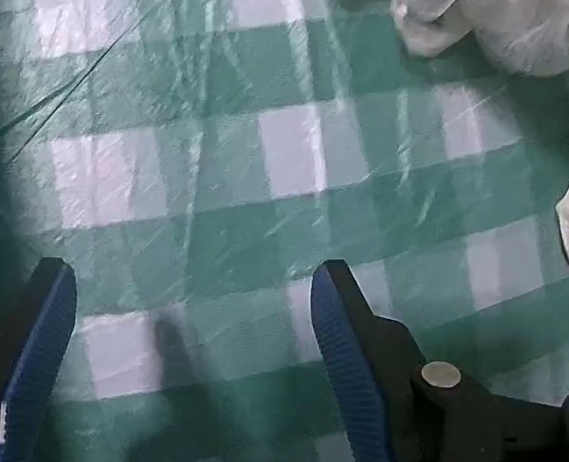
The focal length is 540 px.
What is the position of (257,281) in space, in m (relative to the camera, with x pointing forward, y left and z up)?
(0.179, 0.009, -0.017)

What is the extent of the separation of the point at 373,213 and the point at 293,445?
0.087 metres

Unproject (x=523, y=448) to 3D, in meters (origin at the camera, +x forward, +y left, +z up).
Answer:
(0.076, -0.039, -0.036)

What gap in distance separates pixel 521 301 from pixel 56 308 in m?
0.173

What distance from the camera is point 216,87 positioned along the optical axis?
0.571 feet

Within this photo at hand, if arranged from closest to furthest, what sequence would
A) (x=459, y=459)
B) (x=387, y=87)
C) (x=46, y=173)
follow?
1. (x=459, y=459)
2. (x=46, y=173)
3. (x=387, y=87)

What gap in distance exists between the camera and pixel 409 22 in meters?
0.183

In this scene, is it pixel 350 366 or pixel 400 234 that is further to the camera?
pixel 400 234

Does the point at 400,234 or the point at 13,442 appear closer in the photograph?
the point at 13,442

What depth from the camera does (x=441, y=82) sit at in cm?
19.2

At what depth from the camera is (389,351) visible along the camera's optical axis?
3.65 inches

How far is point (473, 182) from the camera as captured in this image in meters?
0.195

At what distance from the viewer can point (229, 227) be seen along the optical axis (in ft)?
0.579

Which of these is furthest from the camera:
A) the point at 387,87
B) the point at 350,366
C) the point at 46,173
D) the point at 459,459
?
the point at 387,87

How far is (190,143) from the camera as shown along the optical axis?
0.567ft

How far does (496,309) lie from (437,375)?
0.129 meters

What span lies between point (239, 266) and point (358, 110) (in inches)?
2.65

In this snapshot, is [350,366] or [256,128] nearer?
[350,366]

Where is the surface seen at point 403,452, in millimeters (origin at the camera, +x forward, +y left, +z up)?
(74, -18, -33)

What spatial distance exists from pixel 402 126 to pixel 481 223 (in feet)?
0.159

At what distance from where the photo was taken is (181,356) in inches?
6.87

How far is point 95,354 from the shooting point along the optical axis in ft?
0.553
